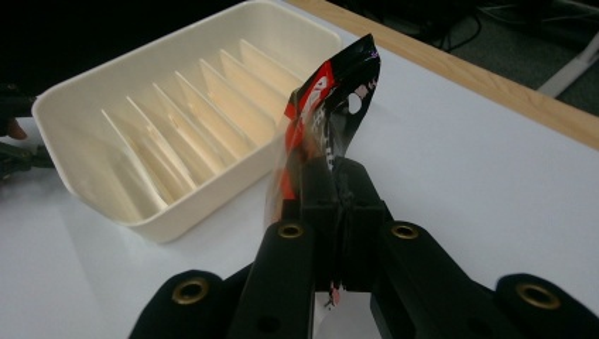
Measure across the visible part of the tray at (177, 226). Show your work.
Real span ≈ 16.4 cm
Edges: (167, 35), (238, 192)
Span in pixels = √((238 − 167)² + (192 − 35)²) = 172 px
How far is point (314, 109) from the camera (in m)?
0.11
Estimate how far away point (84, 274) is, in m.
0.25
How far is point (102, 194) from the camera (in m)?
0.24
